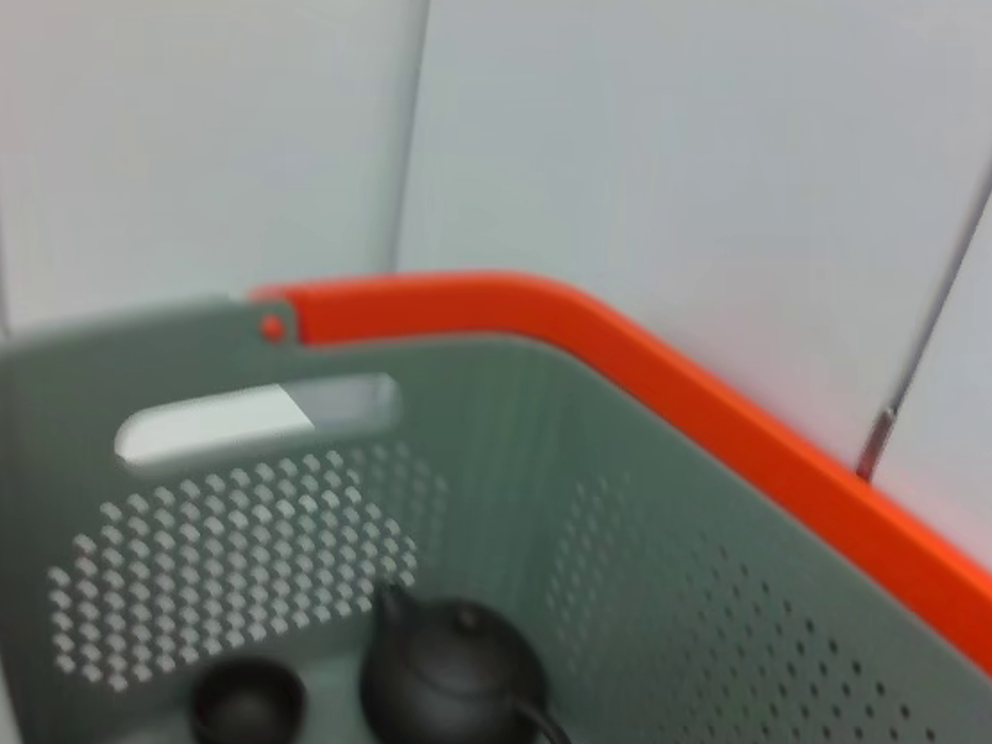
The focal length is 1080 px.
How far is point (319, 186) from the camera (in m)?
0.67
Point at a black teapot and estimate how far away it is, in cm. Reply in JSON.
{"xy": [458, 685], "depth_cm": 44.4}
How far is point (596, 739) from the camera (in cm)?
48.2
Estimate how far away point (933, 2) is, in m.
0.33
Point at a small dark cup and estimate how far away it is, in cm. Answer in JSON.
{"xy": [245, 712], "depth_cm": 45.2}
